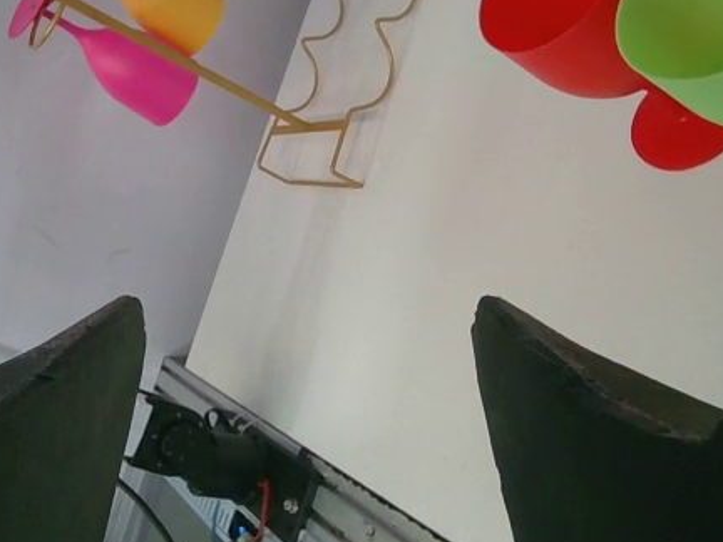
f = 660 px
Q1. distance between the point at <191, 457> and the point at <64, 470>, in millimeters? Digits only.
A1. 523

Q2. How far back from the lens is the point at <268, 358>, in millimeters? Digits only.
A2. 728

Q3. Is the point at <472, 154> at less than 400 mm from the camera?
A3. no

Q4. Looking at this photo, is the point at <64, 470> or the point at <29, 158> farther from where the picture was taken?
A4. point at <29, 158>

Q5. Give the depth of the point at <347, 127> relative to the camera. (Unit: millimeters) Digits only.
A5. 679

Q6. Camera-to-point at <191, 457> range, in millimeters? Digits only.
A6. 591

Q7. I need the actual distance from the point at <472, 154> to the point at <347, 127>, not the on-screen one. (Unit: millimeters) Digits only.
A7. 159

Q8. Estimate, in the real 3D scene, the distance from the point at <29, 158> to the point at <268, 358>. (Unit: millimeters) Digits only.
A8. 397

